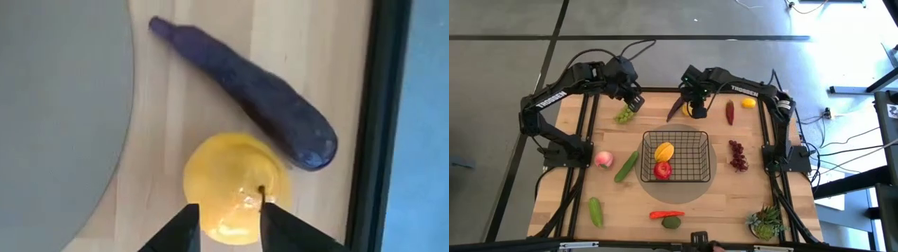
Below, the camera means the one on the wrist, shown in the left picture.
Does reaching the purple eggplant near x=259, y=90 mean moving the hand left or right?
The purple eggplant near x=259, y=90? right.
Under 15 cm from my fingertips to the yellow stemmed fruit near x=227, y=185? True or false?
true
In the eye-in-hand camera, how far vertically is the purple eggplant near x=259, y=90 from the gripper's approach line? Answer in centimetres.
3.2 cm up in the tool frame.
Distance the end effector must still advance to come level with the purple eggplant near x=259, y=90? Answer in centimetres.
Approx. 12.0 cm.
